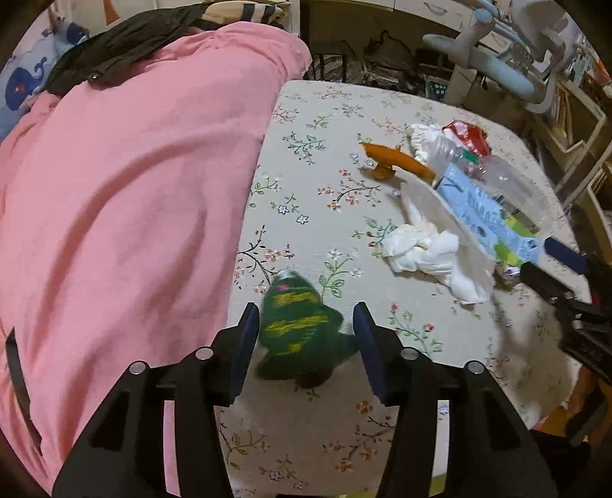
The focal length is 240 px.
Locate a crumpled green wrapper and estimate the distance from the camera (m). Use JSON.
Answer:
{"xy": [298, 329], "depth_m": 0.115}

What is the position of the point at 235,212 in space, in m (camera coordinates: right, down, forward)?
(-0.057, -0.031, 0.187)

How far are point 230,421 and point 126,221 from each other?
146 mm

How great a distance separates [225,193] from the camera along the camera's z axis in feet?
0.621

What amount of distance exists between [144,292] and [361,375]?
142mm

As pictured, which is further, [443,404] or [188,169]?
[188,169]

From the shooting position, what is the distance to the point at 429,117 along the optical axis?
0.945 feet

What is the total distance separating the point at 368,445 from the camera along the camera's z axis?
10.8 cm

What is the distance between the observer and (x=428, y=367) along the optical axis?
65mm

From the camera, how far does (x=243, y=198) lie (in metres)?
0.197

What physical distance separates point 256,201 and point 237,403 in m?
0.155

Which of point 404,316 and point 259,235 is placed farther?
point 259,235

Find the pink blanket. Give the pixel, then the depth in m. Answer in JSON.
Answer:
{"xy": [126, 199], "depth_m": 0.130}

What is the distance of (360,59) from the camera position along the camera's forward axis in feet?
3.444

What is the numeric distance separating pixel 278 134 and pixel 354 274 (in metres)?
0.175

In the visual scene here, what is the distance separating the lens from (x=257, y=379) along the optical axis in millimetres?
130

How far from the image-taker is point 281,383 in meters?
0.129

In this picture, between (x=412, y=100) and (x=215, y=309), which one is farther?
(x=412, y=100)

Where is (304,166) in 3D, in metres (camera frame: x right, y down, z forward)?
(0.000, -0.079, 0.216)
